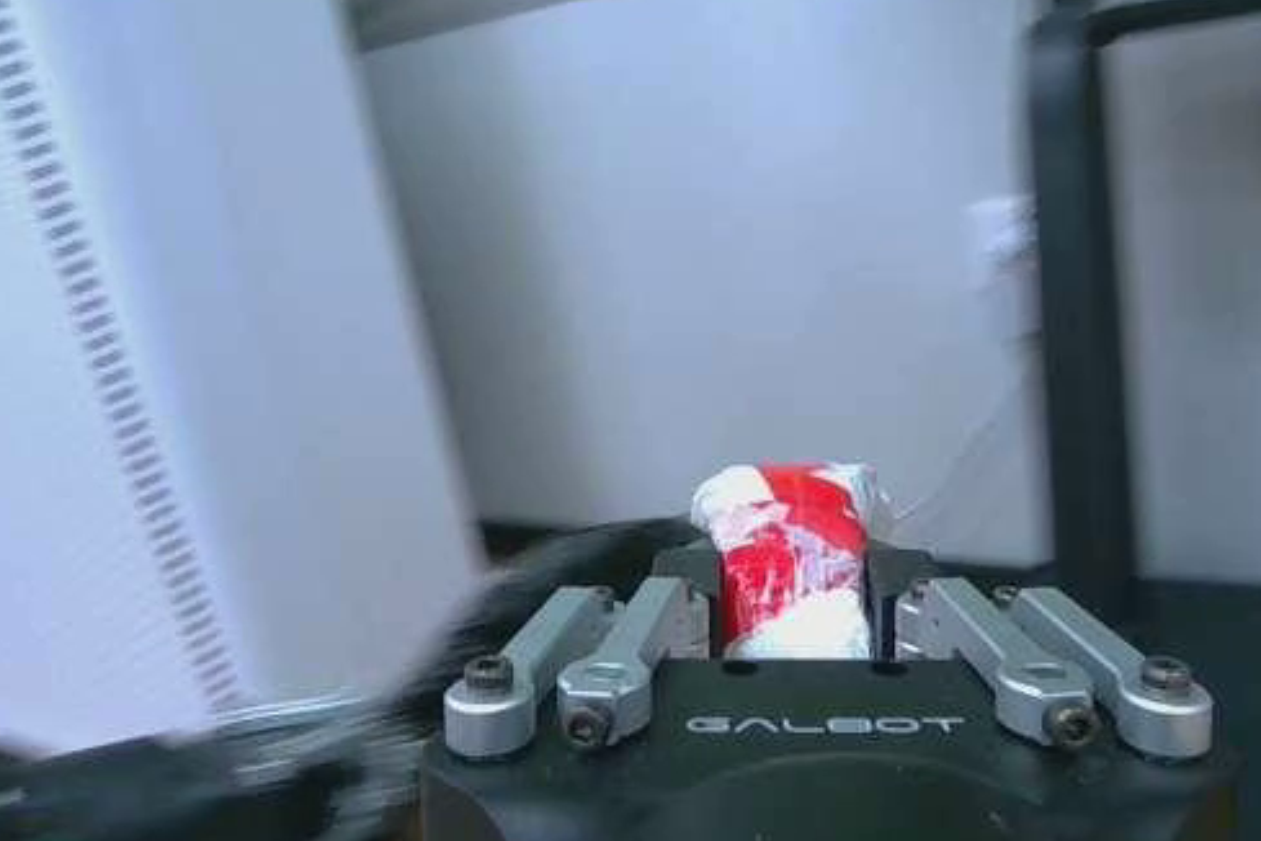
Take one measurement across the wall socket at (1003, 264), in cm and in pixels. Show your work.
Real size ≈ 12.0 cm
Edge pixels: (1001, 198), (1007, 339)
Apparent size = √((1007 − 1001)² + (339 − 198)²) = 141 px
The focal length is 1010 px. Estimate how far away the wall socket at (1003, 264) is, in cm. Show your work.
Distance = focal length × real size / apparent size = 1010 × 12.0 / 141 = 86.0 cm
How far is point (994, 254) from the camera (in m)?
0.838
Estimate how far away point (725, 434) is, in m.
1.054
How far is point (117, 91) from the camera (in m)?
0.620
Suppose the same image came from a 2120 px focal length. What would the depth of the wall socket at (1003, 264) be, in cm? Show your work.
Distance = focal length × real size / apparent size = 2120 × 12.0 / 141 = 180.4 cm
